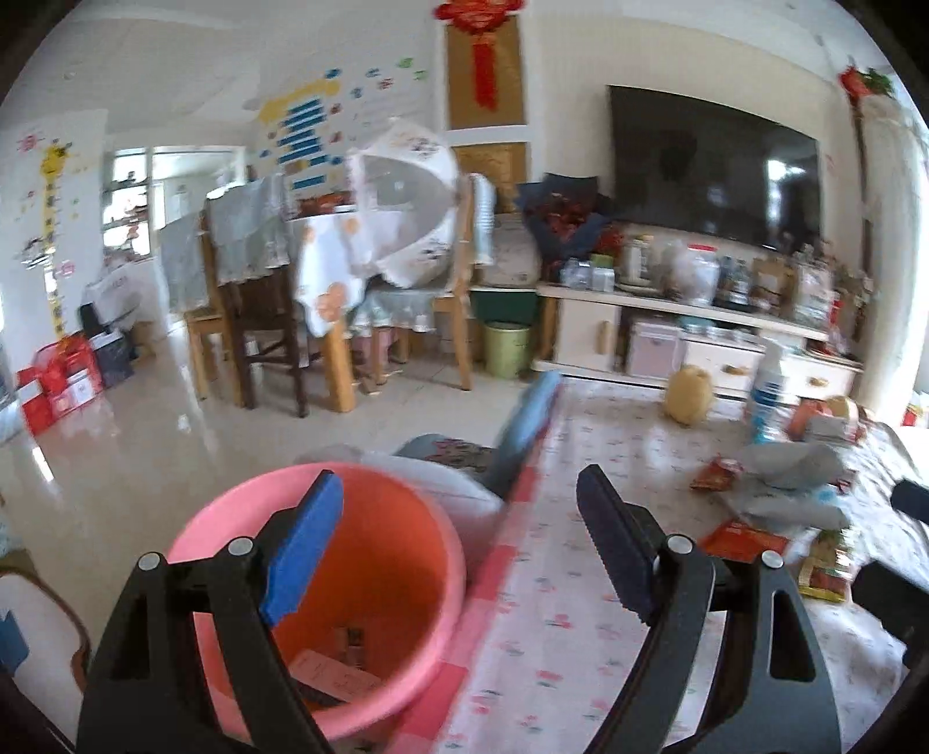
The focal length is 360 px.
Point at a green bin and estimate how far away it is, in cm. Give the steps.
Location: (504, 339)
Edges: (507, 322), (507, 378)
Apparent size = 378 − 322 = 56 px
Physical size ≈ 26.0 cm
Depth = focal length × physical size / apparent size = 360 × 26.0 / 56 = 167.1 cm
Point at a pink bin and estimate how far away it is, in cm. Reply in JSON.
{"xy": [388, 577], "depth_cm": 27.2}
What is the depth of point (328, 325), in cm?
123.9
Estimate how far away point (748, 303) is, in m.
1.180
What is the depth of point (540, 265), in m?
1.513
